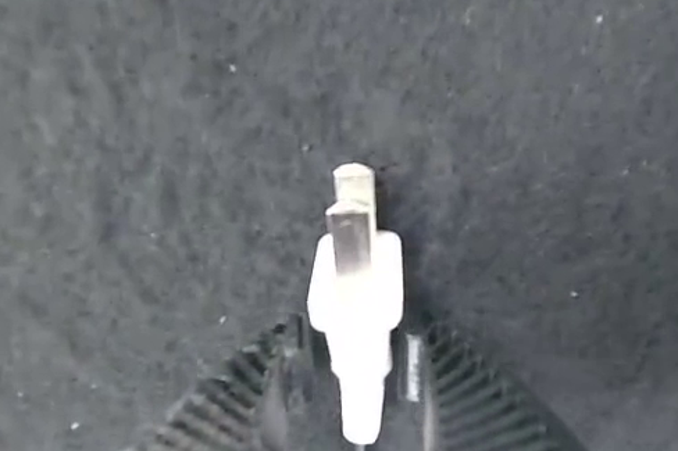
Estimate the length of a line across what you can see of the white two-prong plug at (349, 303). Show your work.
True span: about 1.6 cm
Endpoints: (307, 300), (401, 308)
Span in the image = sqrt((401 - 307)^2 + (308 - 300)^2) = 94 px
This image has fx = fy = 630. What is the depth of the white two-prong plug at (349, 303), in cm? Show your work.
Depth = focal length * true span / span in the image = 630 * 1.6 / 94 = 10.7 cm
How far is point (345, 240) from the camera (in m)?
0.10
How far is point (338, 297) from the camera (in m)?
0.10
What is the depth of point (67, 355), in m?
0.12
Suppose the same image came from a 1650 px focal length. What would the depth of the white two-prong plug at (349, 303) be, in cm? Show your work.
Depth = focal length * true span / span in the image = 1650 * 1.6 / 94 = 28.1 cm
